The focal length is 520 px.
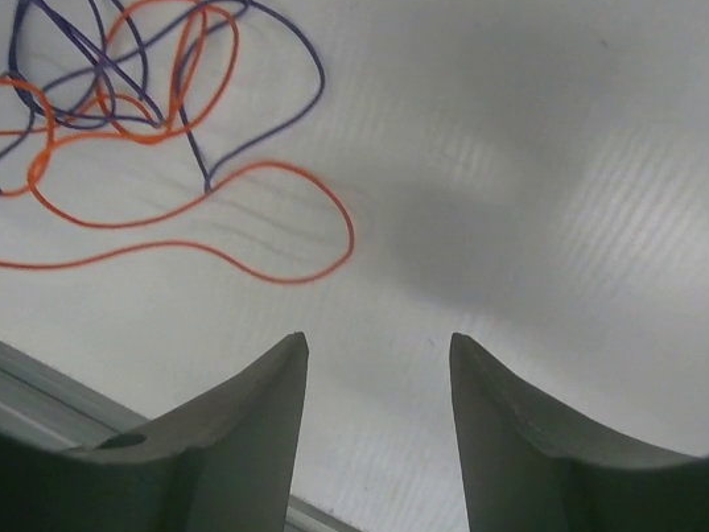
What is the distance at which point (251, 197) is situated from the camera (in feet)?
0.726

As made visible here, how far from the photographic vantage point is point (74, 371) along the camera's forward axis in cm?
26.9

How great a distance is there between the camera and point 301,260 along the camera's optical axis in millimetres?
221

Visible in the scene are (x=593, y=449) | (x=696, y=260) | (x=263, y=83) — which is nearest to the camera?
(x=593, y=449)

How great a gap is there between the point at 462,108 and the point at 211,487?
0.161 m

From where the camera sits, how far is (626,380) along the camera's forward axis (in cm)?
19.4

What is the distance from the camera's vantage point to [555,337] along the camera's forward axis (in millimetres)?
198

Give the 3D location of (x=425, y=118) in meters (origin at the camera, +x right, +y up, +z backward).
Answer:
(0.027, 0.056, -0.195)

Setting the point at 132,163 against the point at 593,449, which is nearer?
the point at 593,449

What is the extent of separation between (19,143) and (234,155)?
109mm

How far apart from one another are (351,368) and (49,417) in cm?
17.8

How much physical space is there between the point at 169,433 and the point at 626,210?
169 mm

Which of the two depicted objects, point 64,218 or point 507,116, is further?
point 64,218

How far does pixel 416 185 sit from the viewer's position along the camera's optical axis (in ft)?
0.660

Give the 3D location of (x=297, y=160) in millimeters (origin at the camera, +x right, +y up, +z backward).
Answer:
(-23, 43, -213)

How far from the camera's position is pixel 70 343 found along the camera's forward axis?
0.872 feet

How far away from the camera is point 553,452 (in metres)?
0.067

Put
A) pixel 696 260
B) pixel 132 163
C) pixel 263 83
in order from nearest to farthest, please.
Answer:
pixel 696 260 → pixel 263 83 → pixel 132 163

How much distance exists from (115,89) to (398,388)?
0.580 ft

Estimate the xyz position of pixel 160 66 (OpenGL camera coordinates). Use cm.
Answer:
(-8.0, 8.2, -22.0)

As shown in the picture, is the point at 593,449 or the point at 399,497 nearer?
the point at 593,449

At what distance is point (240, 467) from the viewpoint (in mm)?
83
